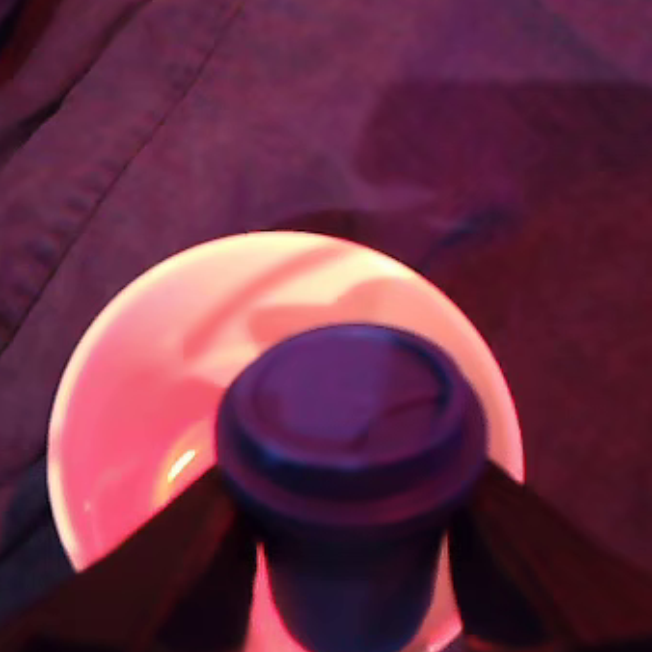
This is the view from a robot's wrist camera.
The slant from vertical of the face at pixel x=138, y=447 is 29 degrees.
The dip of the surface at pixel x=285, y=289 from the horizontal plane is 56 degrees.
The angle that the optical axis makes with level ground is 62 degrees.
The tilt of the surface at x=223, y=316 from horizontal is 60 degrees.
